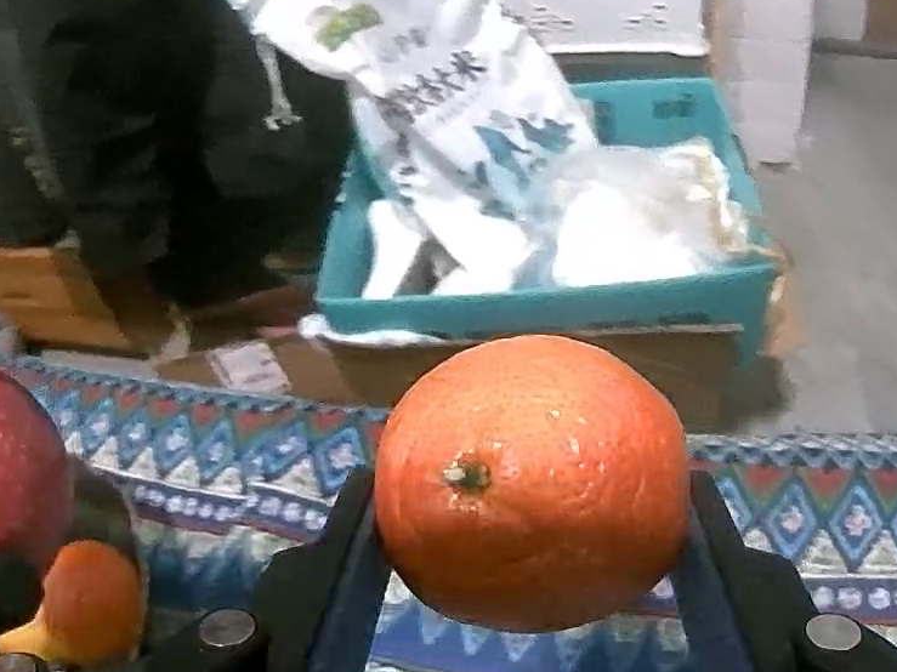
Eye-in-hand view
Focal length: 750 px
Edge to edge, the large orange located at (529, 494) spans 42 millimeters.
